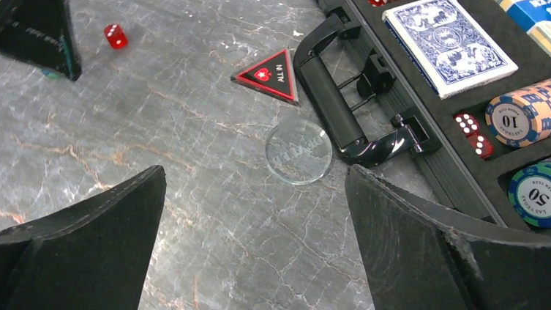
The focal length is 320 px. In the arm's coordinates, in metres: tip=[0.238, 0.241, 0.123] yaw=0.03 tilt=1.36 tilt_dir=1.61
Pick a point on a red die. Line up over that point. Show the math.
Red die: at (114, 33)
Going straight down, the gripper lands at: (257, 221)
Offset right in the image ≈ -0.143 m
Offset up in the image ≈ 0.179 m
Image right, in the arm's axes = (cos(yaw), sin(yaw)) = (cos(0.03), sin(0.03)) = (1.000, 0.030)
Image up, in the arm's axes = (-sin(yaw), cos(yaw)) = (-0.030, 1.000)
Move = offset right × image right + offset up × image up = -0.143 × (1.000, 0.030) + 0.179 × (-0.030, 1.000) = (-0.148, 0.175) m
Goal = tip + move = (0.238, 0.241) + (-0.148, 0.175) = (0.090, 0.416) m
Length of the move = √((-0.148)² + 0.175²) = 0.229 m
Lined up before moving (within 0.02 m)? 0.229 ≥ 0.02, so no
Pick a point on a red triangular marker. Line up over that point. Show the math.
Red triangular marker: at (267, 77)
Going straight down, the gripper lands at: (257, 221)
Offset right in the image ≈ 0.010 m
Offset up in the image ≈ 0.133 m
Image right, in the arm's axes = (cos(yaw), sin(yaw)) = (cos(0.03), sin(0.03)) = (1.000, 0.030)
Image up, in the arm's axes = (-sin(yaw), cos(yaw)) = (-0.030, 1.000)
Move = offset right × image right + offset up × image up = 0.010 × (1.000, 0.030) + 0.133 × (-0.030, 1.000) = (0.006, 0.133) m
Goal = tip + move = (0.238, 0.241) + (0.006, 0.133) = (0.244, 0.374) m
Length of the move = √(0.006² + 0.133²) = 0.133 m
Lined up before moving (within 0.02 m)? 0.133 ≥ 0.02, so no
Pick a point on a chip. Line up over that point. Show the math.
Chip: at (538, 192)
Going straight down, the gripper lands at: (257, 221)
Offset right in the image ≈ 0.186 m
Offset up in the image ≈ 0.007 m
Image right, in the arm's axes = (cos(yaw), sin(yaw)) = (cos(0.03), sin(0.03)) = (1.000, 0.030)
Image up, in the arm's axes = (-sin(yaw), cos(yaw)) = (-0.030, 1.000)
Move = offset right × image right + offset up × image up = 0.186 × (1.000, 0.030) + 0.007 × (-0.030, 1.000) = (0.186, 0.013) m
Goal = tip + move = (0.238, 0.241) + (0.186, 0.013) = (0.424, 0.254) m
Length of the move = √(0.186² + 0.013²) = 0.186 m
Lined up before moving (within 0.02 m)? 0.186 ≥ 0.02, so no
